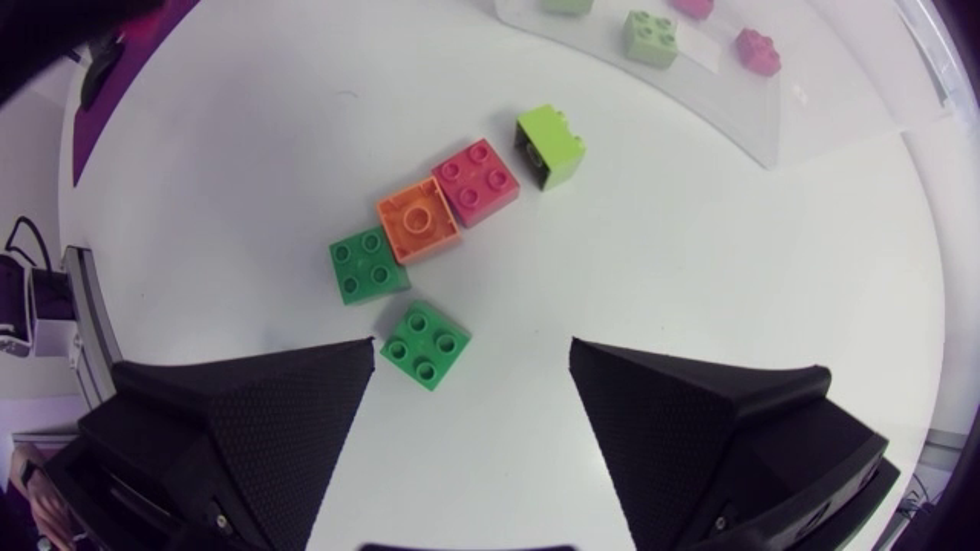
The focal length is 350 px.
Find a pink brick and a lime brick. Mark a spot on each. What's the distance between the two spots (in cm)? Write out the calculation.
Pink brick: pixel (476, 182), depth ≈ 16.3 cm
Lime brick: pixel (550, 146), depth ≈ 15.1 cm
Gap across the image ≈ 3.7 cm
Depth gap = 16.3 − 15.1 = 1.2 cm
Total distance = √(gap across the image² + depth gap²) = √(3.7² + 1.2²) = 3.9 cm
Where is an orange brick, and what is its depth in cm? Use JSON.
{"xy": [417, 222], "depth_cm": 16.4}
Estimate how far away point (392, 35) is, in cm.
20.0
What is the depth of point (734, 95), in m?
0.182
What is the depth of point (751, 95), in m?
0.182
